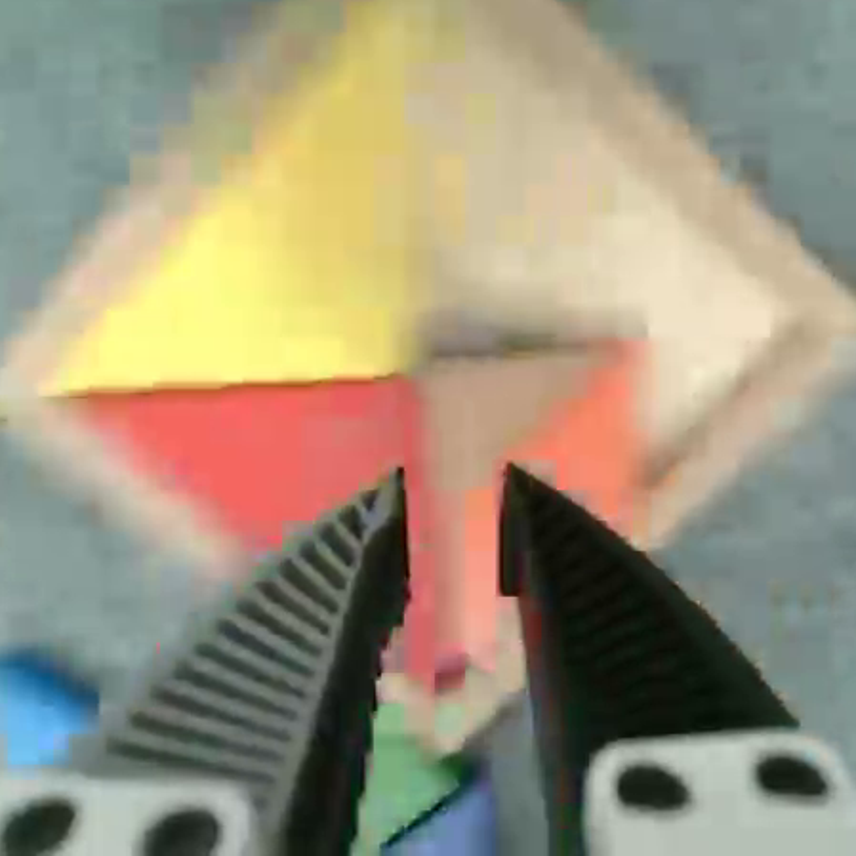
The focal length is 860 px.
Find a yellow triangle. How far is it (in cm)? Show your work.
Location: (281, 285)
Edges: (222, 183), (412, 347)
Size in the image = √((412 − 222)² + (347 − 183)²) = 251 px
Actual size ≈ 4.4 cm
Depth = focal length × actual size / size in the image = 860 × 4.4 / 251 = 15.1 cm
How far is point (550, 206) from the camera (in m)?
0.155
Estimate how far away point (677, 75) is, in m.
0.152
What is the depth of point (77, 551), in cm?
17.7
